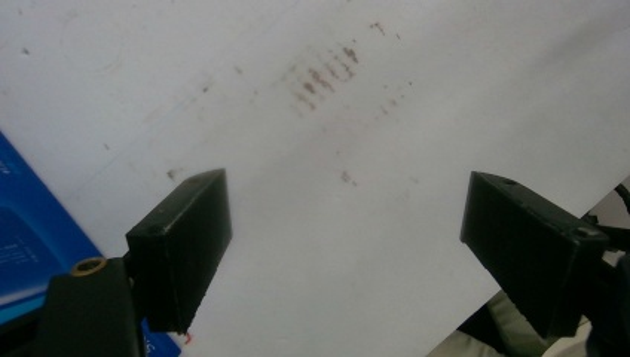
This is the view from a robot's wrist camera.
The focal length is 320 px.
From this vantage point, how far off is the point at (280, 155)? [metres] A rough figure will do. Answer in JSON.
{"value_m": 0.27}
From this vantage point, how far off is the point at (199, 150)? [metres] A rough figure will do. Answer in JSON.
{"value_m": 0.27}
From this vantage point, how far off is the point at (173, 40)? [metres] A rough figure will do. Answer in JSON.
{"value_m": 0.27}
